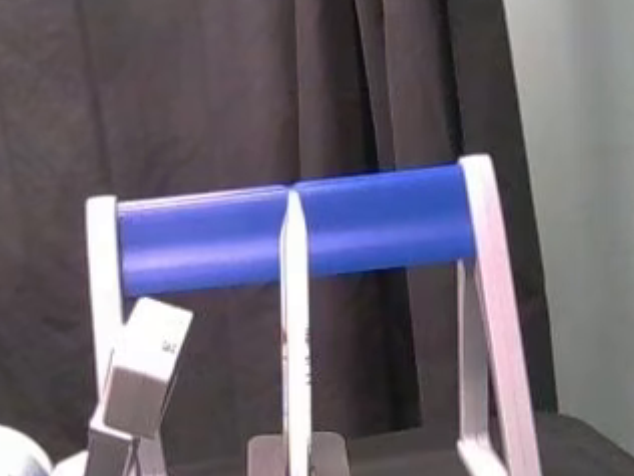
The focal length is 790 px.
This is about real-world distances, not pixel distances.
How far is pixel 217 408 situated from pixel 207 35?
0.586m

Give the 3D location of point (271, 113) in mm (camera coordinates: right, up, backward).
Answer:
(-70, 189, -1185)

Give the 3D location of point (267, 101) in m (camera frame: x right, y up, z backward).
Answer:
(-0.076, 0.208, -1.184)

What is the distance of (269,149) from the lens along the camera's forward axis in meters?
1.195

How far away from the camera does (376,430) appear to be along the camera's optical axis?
116.9 centimetres

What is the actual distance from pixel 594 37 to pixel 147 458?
34.02 inches

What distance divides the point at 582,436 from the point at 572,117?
25.19 inches

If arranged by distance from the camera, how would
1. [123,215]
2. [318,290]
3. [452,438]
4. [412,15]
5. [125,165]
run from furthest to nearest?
1. [125,165]
2. [318,290]
3. [412,15]
4. [452,438]
5. [123,215]

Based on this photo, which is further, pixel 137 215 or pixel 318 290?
pixel 318 290

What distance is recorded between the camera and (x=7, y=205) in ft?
4.327

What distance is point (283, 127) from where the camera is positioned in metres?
1.178

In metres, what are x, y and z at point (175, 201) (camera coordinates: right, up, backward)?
(-0.105, 0.027, -0.575)

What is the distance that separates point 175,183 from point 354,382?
1.378ft

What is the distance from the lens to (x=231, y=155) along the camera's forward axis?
48.46 inches

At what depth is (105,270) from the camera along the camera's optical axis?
1.827 feet

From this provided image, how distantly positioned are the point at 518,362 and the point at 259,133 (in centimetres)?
70.5

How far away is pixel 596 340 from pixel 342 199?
0.868 meters

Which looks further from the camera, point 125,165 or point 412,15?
point 125,165

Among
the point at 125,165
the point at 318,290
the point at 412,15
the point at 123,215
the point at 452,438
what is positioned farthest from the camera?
the point at 125,165

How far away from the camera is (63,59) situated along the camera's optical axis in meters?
1.259

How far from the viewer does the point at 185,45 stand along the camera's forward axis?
122.2 cm

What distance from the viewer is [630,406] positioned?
4.107 ft

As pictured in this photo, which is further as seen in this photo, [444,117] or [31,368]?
[31,368]
